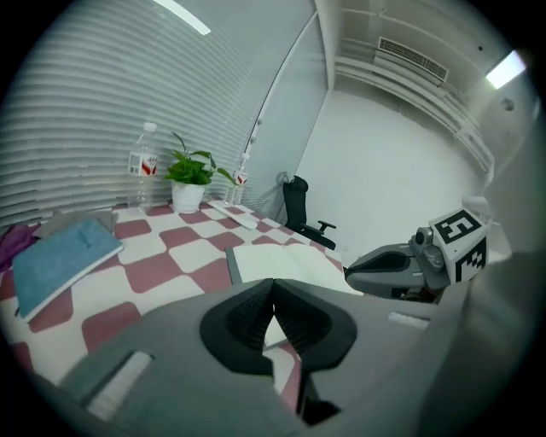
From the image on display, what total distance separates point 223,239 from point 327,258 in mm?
336

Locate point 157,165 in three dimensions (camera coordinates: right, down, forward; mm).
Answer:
(-361, -163, 308)

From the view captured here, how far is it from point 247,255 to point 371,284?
0.791 feet

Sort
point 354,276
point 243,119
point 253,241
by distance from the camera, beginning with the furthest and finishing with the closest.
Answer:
point 243,119, point 253,241, point 354,276

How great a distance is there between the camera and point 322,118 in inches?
57.05

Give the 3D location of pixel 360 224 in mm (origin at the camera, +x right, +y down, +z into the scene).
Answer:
(1256, 102, 1629)

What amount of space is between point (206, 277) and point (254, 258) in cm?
11.8

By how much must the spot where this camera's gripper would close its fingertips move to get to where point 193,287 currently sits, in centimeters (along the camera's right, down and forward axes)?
(-13.1, 5.6, 5.7)

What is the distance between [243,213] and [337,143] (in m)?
1.69

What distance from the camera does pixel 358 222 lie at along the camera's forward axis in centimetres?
163.3

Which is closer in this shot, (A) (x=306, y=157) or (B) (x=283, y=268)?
(B) (x=283, y=268)

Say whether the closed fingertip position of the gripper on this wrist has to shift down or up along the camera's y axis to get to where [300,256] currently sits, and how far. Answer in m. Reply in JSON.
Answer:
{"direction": "down", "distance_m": 0.054}

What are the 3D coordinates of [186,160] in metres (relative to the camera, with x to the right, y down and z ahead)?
(-0.252, -0.167, 0.318)

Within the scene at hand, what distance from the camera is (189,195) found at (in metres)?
0.33

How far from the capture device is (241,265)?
0.25 metres

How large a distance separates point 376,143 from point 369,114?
0.46m

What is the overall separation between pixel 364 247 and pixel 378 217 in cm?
48.7

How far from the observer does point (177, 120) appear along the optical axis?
292 mm

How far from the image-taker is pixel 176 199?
12.65 inches

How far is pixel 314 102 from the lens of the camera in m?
1.13

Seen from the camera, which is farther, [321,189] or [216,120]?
[321,189]

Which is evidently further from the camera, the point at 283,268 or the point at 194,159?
the point at 194,159

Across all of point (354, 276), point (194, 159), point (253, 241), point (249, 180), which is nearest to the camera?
point (354, 276)

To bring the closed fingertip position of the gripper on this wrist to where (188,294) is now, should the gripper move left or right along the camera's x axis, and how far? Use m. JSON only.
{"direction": "left", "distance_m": 0.130}

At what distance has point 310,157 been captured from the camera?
1.61m

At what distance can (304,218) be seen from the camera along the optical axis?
1.69m

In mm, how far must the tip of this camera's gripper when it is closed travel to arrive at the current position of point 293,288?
27
